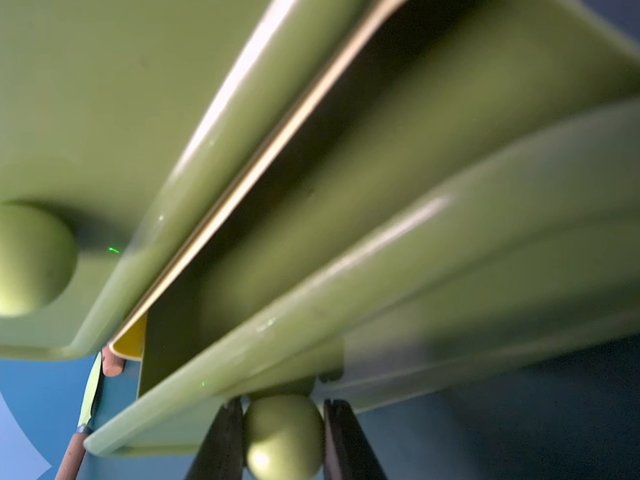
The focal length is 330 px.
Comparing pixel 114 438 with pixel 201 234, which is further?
pixel 114 438

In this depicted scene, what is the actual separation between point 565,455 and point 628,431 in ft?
0.043

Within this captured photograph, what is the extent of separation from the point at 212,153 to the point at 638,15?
0.102 meters

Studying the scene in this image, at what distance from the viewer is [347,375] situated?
93mm

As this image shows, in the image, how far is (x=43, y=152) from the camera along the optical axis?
5.5cm

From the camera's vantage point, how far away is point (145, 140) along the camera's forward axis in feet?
0.191

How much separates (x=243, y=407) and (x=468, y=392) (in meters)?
0.065

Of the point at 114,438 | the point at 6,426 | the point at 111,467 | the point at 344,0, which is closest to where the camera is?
the point at 344,0

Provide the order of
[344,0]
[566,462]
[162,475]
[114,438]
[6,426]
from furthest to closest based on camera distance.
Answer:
[6,426], [162,475], [114,438], [566,462], [344,0]

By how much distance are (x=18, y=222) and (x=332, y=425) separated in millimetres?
83

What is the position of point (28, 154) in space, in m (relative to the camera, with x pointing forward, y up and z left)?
(0.054, 0.015, 0.055)

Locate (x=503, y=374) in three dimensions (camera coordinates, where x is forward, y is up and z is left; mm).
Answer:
(98, -34, -48)

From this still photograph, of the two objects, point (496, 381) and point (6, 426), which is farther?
point (6, 426)

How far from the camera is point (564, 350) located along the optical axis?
9.0 cm

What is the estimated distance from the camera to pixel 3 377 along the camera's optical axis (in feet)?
1.504

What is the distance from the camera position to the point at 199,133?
0.060m

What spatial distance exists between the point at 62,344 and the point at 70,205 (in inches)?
3.52

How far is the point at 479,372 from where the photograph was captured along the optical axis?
9.8cm

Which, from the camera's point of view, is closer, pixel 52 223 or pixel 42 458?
pixel 52 223

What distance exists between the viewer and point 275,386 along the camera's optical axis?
0.297 feet

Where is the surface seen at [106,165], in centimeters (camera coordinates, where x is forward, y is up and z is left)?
(6.0, 1.4, 4.3)

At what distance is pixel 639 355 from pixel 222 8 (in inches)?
4.12

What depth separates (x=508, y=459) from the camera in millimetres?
93
